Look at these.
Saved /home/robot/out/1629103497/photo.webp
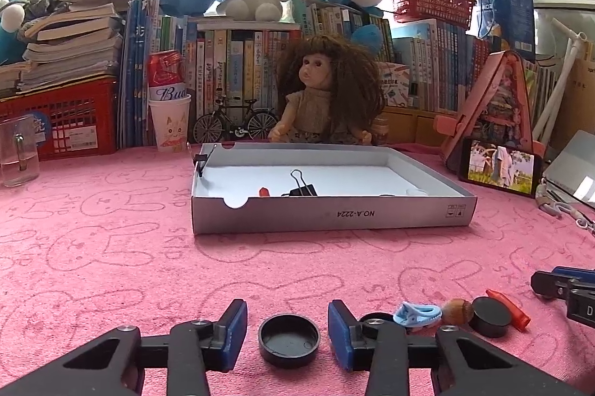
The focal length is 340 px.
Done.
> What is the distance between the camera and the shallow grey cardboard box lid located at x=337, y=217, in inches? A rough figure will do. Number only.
12
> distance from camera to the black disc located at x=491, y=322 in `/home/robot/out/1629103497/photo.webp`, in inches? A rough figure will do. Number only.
7
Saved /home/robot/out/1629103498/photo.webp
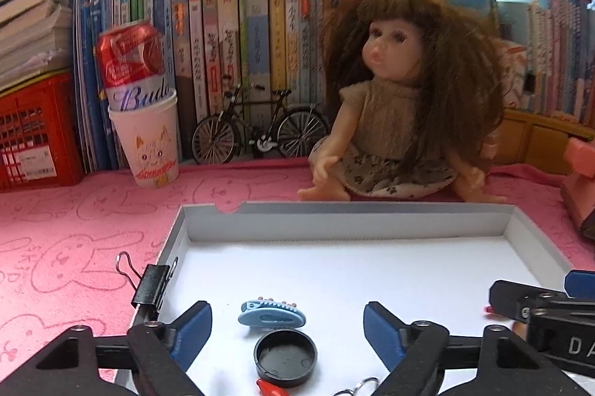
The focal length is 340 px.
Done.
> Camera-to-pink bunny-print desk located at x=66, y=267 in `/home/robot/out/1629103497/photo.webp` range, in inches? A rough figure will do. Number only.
9
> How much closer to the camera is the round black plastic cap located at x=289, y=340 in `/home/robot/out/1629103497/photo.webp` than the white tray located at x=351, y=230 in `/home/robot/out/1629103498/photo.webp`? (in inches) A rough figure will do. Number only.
4
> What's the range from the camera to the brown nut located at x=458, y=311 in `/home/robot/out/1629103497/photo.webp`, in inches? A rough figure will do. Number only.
8
